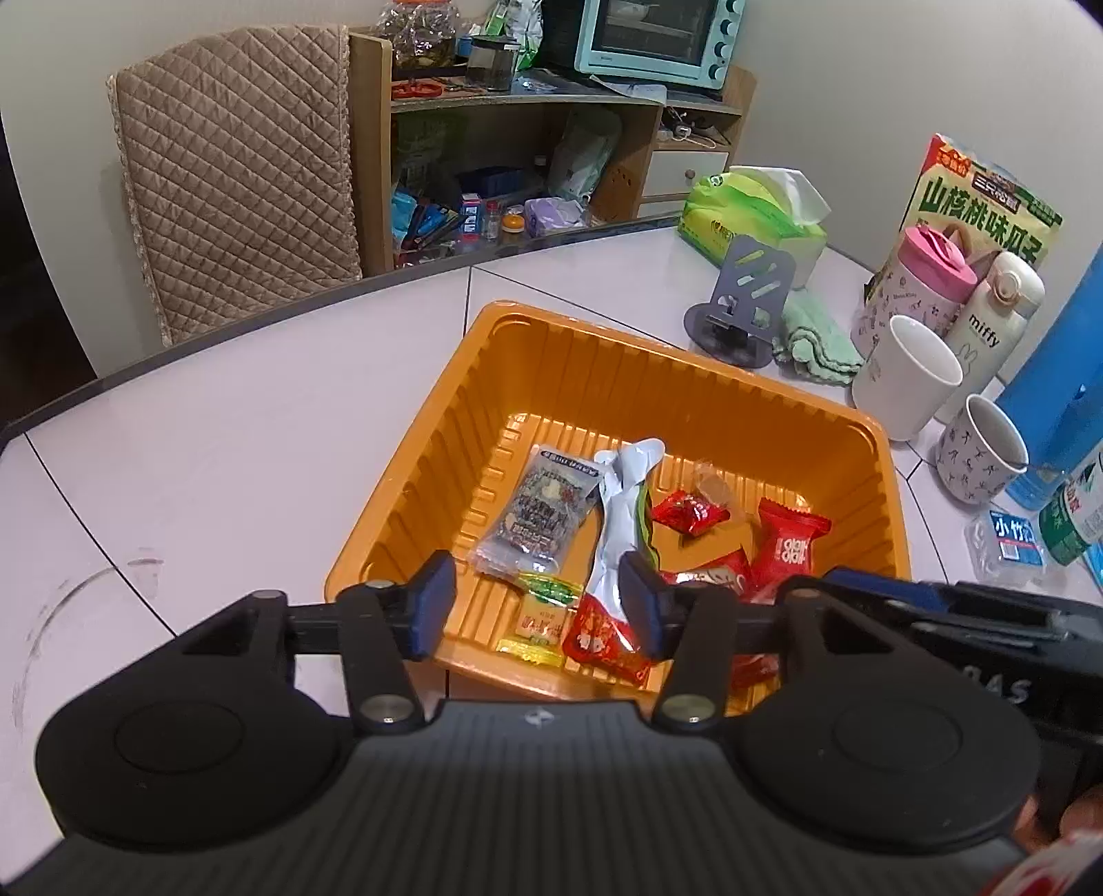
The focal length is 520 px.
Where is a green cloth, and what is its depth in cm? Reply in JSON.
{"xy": [813, 338], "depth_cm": 39.8}
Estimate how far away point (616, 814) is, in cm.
4.2
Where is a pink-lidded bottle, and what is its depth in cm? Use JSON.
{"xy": [917, 289], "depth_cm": 38.3}
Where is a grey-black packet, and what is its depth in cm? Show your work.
Location: (534, 513)
Opposite edges: (508, 500), (574, 536)
Size in the image = sqrt((574 - 508)**2 + (536 - 500)**2) = 75 px
Real size ~ 4.0 cm
Depth = focal length * real size / size in the image = 520 * 4.0 / 75 = 27.7 cm
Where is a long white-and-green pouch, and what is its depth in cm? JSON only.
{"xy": [620, 510], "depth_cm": 27.5}
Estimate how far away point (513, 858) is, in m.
0.04
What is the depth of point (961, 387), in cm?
38.2
